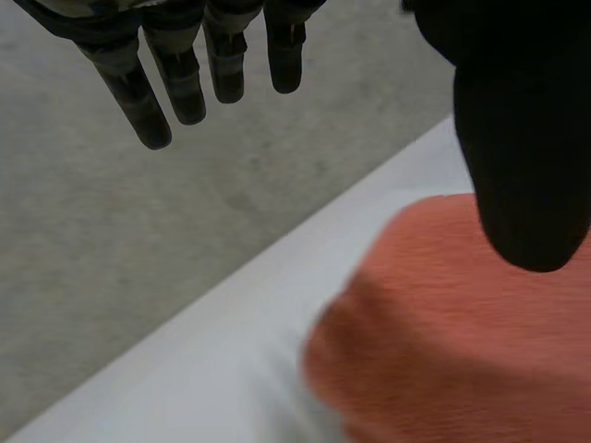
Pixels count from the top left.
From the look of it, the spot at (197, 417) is 313 mm from the camera.
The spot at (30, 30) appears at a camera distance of 548 mm.
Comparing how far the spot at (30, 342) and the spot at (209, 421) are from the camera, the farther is the spot at (30, 342).
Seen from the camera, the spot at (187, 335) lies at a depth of 511 mm.
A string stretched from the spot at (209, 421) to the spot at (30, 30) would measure 619 mm.
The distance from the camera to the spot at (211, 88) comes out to 650 mm.
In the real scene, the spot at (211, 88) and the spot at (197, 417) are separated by 538 mm, point to point.
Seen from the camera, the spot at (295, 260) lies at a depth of 537 mm.
